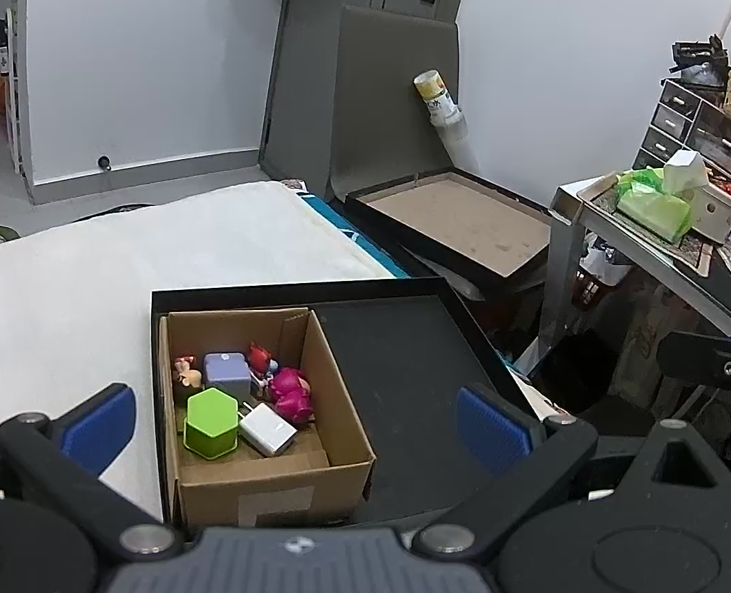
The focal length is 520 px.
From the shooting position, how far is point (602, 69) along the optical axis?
37.30 inches

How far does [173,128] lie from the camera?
5.573ft

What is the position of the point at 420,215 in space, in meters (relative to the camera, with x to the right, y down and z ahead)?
(0.112, -0.162, 1.028)

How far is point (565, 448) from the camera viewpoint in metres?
0.087

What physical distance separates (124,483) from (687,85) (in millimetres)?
1011

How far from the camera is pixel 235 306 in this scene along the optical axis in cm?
66.6

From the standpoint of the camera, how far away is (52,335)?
0.540 m

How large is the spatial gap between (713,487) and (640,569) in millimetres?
31

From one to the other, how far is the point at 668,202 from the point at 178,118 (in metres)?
1.623

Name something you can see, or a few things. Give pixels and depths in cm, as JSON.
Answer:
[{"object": "shallow black tray", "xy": [406, 357], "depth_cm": 65.7}, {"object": "magenta figurine", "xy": [293, 394], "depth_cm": 50.9}, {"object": "green hexagonal block", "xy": [209, 423], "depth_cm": 43.8}, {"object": "lavender cube", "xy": [227, 372], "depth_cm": 49.8}, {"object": "white charger", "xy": [269, 428], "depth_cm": 48.4}]

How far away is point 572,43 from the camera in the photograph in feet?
3.212

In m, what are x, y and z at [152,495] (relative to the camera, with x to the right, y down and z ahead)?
(-0.191, 0.188, 0.425)

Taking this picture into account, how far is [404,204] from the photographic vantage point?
1060 millimetres

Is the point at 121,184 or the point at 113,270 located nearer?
the point at 113,270

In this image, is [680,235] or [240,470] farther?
[680,235]

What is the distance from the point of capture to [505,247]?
0.993 metres

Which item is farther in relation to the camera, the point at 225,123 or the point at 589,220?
the point at 225,123

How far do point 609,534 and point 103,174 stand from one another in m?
1.849
